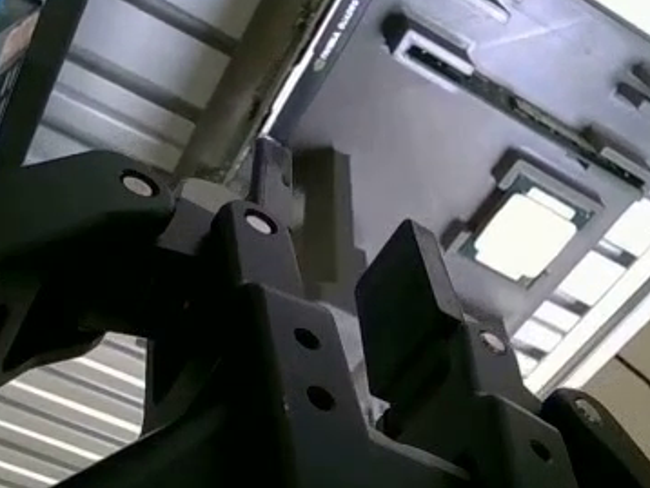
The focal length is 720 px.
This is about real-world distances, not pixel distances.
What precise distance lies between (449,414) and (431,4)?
0.258 metres

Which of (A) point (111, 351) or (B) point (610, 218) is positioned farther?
(A) point (111, 351)

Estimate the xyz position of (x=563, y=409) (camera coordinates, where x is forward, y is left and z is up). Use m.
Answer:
(0.113, -0.037, -0.026)

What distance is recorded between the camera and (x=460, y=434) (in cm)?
9.8

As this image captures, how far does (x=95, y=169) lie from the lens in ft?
0.337

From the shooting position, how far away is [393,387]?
4.93 inches

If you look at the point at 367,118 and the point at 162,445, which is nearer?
the point at 162,445

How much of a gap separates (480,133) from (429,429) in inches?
10.62

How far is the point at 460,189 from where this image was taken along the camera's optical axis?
373mm

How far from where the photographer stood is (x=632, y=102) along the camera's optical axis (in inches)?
13.56

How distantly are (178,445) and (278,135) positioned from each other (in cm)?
21.3

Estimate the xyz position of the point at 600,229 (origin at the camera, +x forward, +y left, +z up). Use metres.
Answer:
(0.386, -0.147, 0.008)

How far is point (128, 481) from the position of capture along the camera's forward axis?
67 mm

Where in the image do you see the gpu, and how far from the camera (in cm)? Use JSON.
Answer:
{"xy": [338, 8], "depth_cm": 25.2}

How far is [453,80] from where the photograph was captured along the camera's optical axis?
31.8 centimetres

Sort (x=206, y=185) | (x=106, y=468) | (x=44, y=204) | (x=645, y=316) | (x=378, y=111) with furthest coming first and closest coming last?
(x=645, y=316) > (x=378, y=111) > (x=206, y=185) > (x=44, y=204) > (x=106, y=468)

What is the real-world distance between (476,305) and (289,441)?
352 millimetres

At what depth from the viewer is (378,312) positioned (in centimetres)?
14.2
